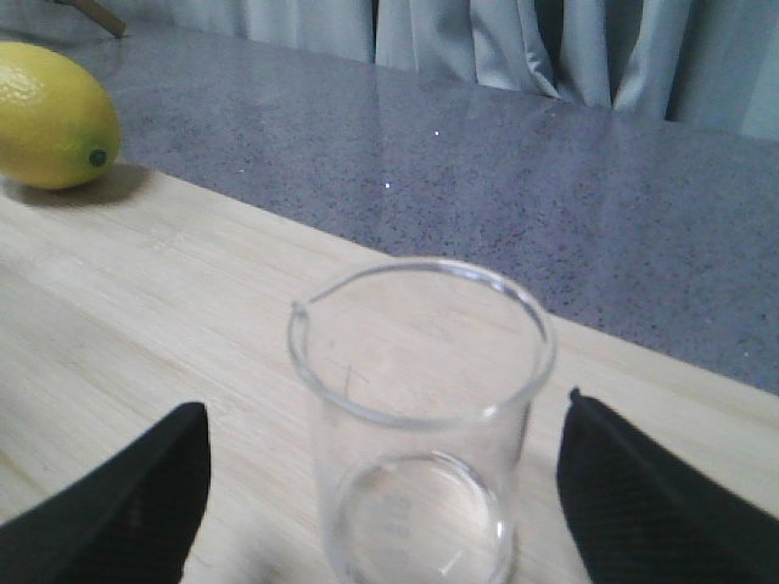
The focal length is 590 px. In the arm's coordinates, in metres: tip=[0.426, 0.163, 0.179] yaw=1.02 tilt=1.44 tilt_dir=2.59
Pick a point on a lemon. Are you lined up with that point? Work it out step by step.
Lemon: pixel (61, 134)
Going straight down, the gripper lands at: (397, 556)
Gap right in the picture ≈ -0.144 m
Gap up in the picture ≈ 0.175 m
Picture right, in the arm's axes = (cos(yaw), sin(yaw)) = (cos(1.02), sin(1.02)) = (0.523, 0.852)
Picture up, in the arm's axes = (-sin(yaw), cos(yaw)) = (-0.852, 0.523)
Move = gap right × picture right + gap up × picture up = -0.144 × (0.523, 0.852) + 0.175 × (-0.852, 0.523) = (-0.224, -0.031) m
Goal = tip + move = (0.426, 0.163) + (-0.224, -0.031) = (0.202, 0.132) m
Length of the move = √((-0.224)² + (-0.031)²) = 0.226 m
Lined up (within 0.02 m)? 0.226 ≥ 0.02, so no
